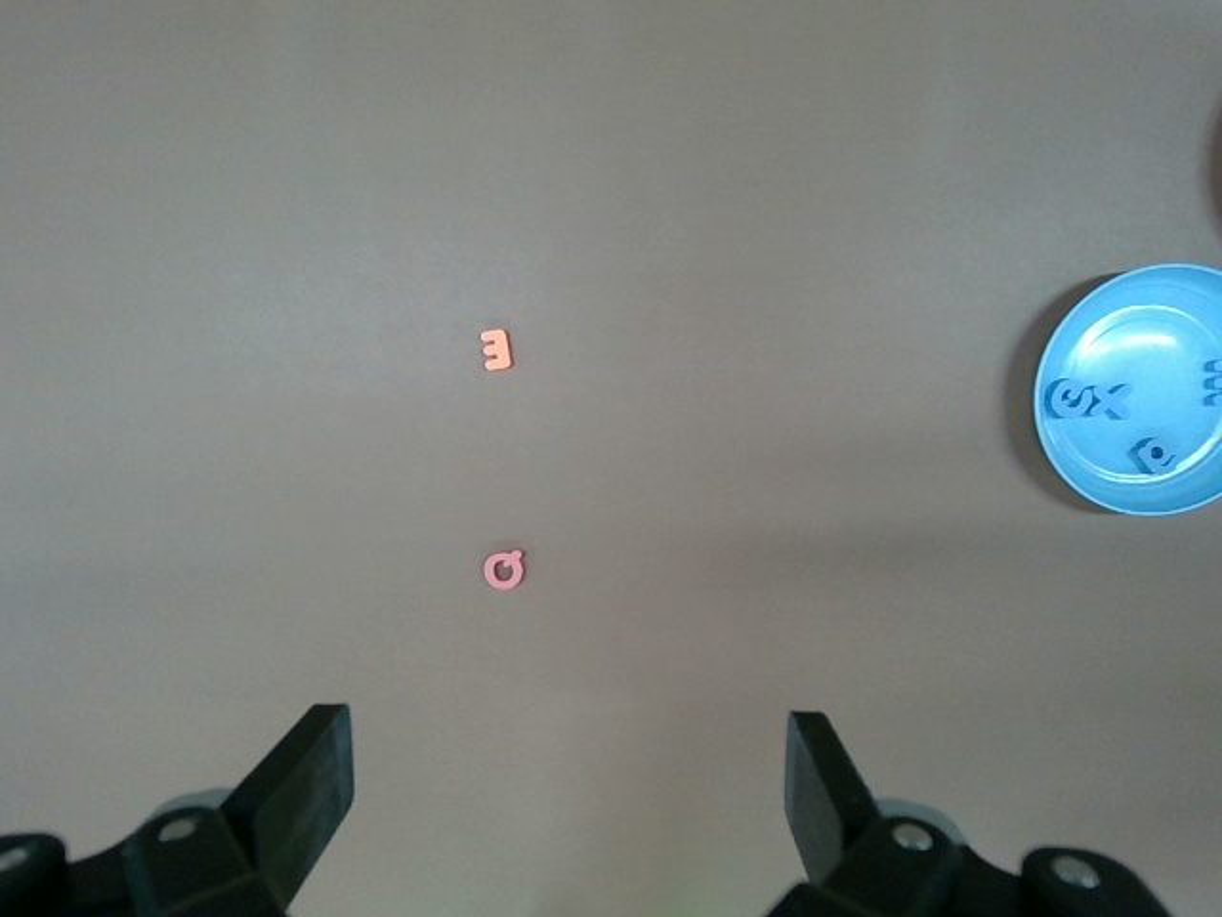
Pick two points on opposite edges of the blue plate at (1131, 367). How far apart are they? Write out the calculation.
True span ≈ 19.0 cm
Opposite edges: (1128, 274), (1128, 512)
Apparent span = 512 − 274 = 238 px
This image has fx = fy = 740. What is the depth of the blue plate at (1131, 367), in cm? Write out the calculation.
Depth = focal length × true span / apparent span = 740 × 19.0 / 238 = 59.1 cm
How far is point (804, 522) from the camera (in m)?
0.627
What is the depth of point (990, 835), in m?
0.661
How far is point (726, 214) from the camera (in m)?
0.595
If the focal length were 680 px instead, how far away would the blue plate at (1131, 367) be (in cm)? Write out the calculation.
Depth = focal length × true span / apparent span = 680 × 19.0 / 238 = 54.3 cm
